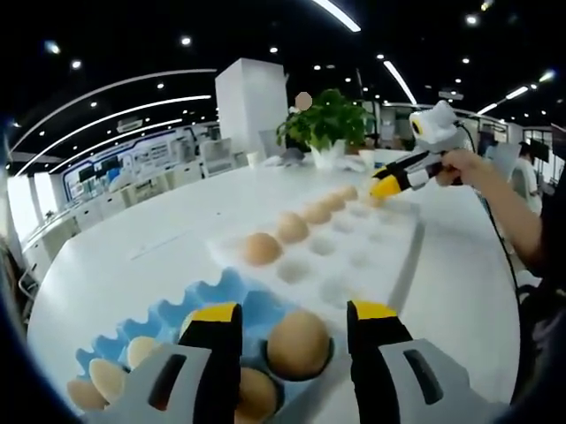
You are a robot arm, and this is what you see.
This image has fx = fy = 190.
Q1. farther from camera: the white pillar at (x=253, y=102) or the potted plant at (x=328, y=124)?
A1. The white pillar

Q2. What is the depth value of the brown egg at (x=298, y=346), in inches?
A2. 3.5 in

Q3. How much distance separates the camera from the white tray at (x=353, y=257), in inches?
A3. 7.5 in

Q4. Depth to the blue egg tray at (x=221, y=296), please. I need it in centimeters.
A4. 16.8 cm

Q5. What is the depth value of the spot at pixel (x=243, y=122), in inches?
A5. 113.3 in

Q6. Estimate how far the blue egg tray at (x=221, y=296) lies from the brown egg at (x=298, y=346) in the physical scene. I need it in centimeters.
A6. 10.8 cm

